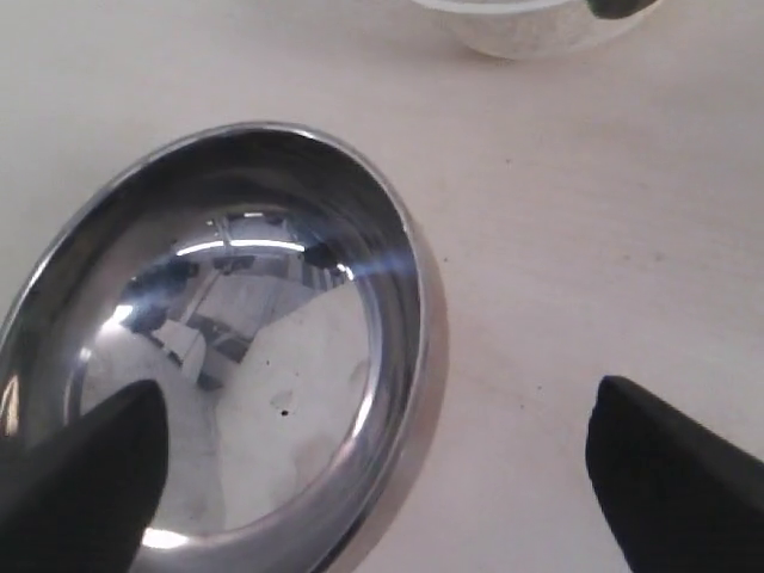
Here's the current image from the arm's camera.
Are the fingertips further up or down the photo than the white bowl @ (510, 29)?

down

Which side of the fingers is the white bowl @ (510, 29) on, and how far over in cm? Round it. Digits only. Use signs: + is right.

+4

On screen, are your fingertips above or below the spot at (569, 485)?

above

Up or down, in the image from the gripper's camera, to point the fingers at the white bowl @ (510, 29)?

up

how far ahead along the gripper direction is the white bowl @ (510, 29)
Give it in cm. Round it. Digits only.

10

